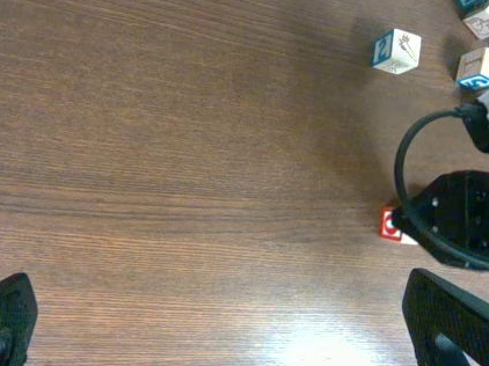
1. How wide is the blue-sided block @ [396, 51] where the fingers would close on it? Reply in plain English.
Approximately 0.04 m.
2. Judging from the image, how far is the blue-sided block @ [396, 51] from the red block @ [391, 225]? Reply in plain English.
0.16 m
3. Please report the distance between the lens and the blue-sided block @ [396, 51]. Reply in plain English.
Maybe 0.35 m.
